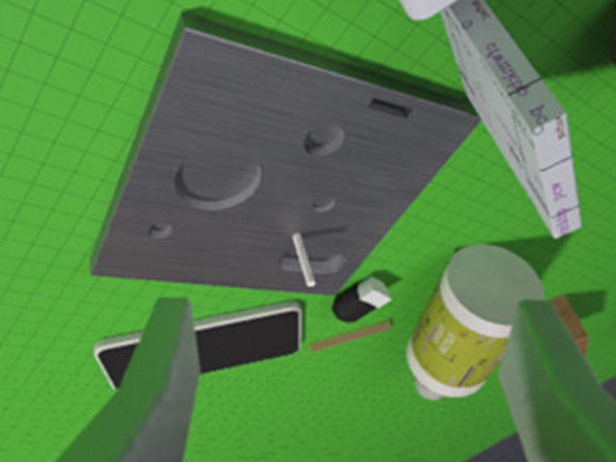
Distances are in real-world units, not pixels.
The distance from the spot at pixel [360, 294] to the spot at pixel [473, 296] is 3.1 inches.
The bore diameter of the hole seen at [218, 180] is 1.7 inches.
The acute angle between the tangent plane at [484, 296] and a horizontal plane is 90 deg.
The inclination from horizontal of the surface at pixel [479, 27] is 90 deg.
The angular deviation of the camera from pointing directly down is 53 deg.
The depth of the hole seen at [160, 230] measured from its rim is 0.2 inches.
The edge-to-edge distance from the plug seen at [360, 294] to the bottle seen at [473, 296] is 1.2 inches.
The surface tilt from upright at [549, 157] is 90 deg.
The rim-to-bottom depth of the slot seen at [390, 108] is 0.2 inches.
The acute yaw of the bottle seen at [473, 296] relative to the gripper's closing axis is 83 deg.
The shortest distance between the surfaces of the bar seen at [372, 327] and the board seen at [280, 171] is 3.1 inches.
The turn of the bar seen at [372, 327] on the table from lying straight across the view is 8 deg.
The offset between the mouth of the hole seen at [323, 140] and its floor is 0.3 inches.
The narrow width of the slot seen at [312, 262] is 0.8 inches.
